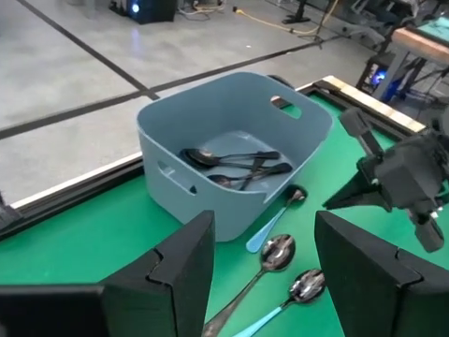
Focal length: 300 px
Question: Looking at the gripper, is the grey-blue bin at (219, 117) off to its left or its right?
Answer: Left for the grey-blue bin at (219, 117).

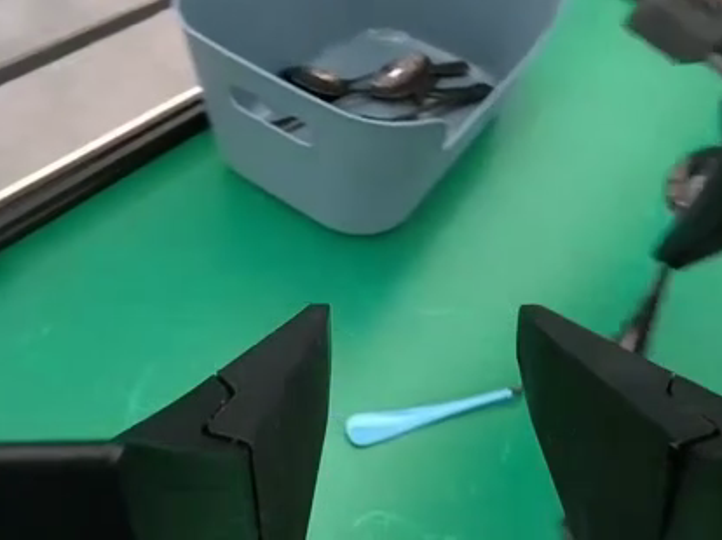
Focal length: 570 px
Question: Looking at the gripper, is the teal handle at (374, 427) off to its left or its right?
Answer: Left for the teal handle at (374, 427).

